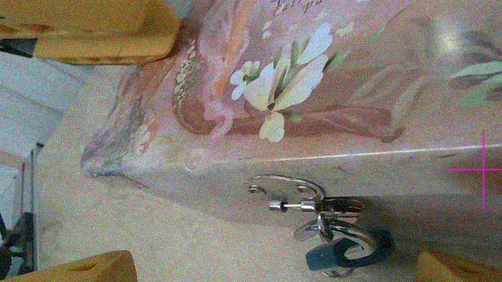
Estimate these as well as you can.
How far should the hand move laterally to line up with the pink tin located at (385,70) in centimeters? 2.1 cm right
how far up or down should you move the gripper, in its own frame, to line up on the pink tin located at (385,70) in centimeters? 5.6 cm up
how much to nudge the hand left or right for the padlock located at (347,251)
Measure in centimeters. 2.4 cm right
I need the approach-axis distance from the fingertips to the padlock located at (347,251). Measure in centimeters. 1.5 cm
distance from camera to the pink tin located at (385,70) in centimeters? 6.5 cm
